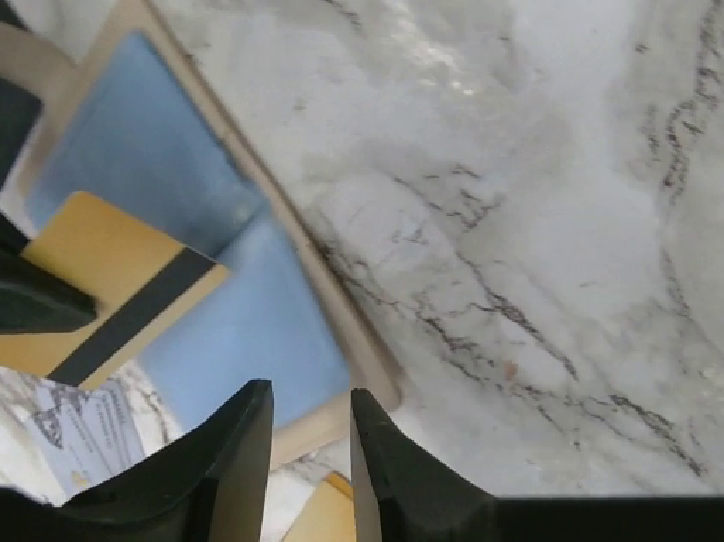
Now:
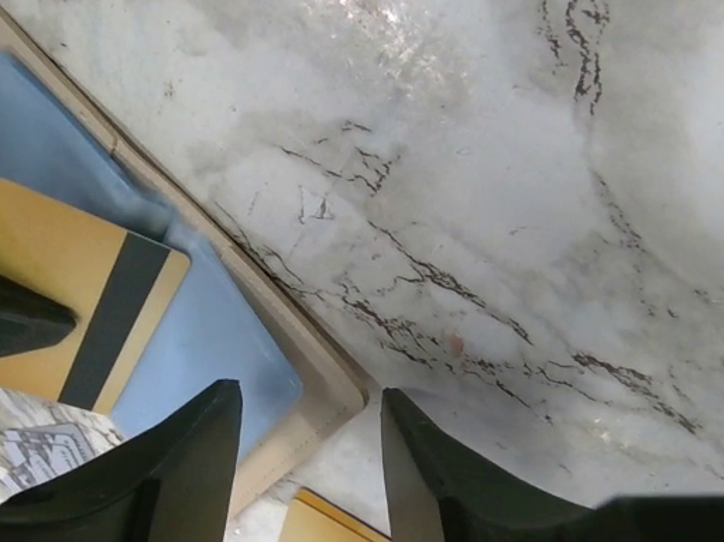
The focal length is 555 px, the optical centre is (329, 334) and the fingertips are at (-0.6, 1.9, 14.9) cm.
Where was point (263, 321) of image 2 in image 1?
[325, 314]
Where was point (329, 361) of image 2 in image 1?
[374, 361]
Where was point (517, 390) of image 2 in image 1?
[555, 416]
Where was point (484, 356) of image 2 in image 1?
[533, 383]
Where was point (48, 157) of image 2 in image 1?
[156, 138]
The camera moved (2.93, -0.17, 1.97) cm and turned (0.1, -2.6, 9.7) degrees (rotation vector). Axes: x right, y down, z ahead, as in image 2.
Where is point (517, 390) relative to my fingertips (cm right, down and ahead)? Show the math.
In image 1: (555, 416)
Lens distortion: small
With the camera's turn undone = (555, 416) rotated by (-0.1, 2.6, -9.7) degrees = (596, 376)
Disparity in x = 596 − 517 = 79 px
Pixels from centre = 596 − 329 = 267 px
Depth = (focal length × move right − pixels from centre × move ahead) / disparity = (555 × 2.93 − 267 × 1.97) / 79 = (1626.15 − 525.99) / 79 = 1100.16 / 79 = 13.9 cm
Right of the camera = (x − centre x) × depth / focal length = (517 − 329) × 13.9 / 555 = 4.7 cm
Down from the camera = (y − centre y) × depth / focal length = (390 − 334) × 13.9 / 555 = 1.4 cm
Offset = (right, down, depth) − fingertips = (4.7, 1.4, 13.9) − (-0.6, 1.9, 14.9) = (5.3, -0.5, -1.0) cm
Would closing now pinch that exact spot? no
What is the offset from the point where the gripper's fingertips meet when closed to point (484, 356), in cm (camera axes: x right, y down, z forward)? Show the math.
In image 1: (533, 383)
Lens distortion: small
With the camera's turn undone = (533, 383) rotated by (-0.1, 2.6, -9.7) degrees = (568, 347)
Disparity in x = 568 − 484 = 84 px
Pixels from centre = 568 − 329 = 239 px
Depth = (focal length × move right − pixels from centre × move ahead) / disparity = (555 × 2.93 − 239 × 1.97) / 84 = (1626.15 − 470.83) / 84 = 1155.32 / 84 = 13.8 cm
Right of the camera = (x − centre x) × depth / focal length = (484 − 329) × 13.8 / 555 = 3.9 cm
Down from the camera = (y − centre y) × depth / focal length = (356 − 334) × 13.8 / 555 = 0.5 cm
Offset = (right, down, depth) − fingertips = (3.9, 0.5, 13.8) − (-0.6, 1.9, 14.9) = (4.5, -1.4, -1.1) cm
Would closing now pinch that exact spot? maybe
